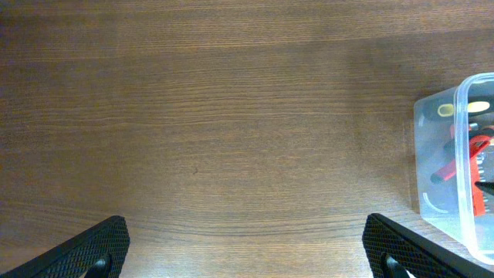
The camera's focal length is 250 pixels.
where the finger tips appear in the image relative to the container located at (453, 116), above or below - below
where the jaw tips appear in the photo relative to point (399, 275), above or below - above
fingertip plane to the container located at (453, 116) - 0.167 metres
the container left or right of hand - right
